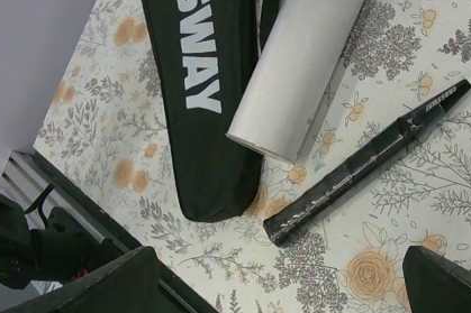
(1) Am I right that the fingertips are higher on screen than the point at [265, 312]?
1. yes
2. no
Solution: 1
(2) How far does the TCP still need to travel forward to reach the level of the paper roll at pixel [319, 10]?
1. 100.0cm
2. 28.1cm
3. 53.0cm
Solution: 2
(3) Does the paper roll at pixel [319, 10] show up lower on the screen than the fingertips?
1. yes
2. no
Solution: 2
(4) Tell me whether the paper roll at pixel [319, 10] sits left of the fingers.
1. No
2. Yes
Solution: 1
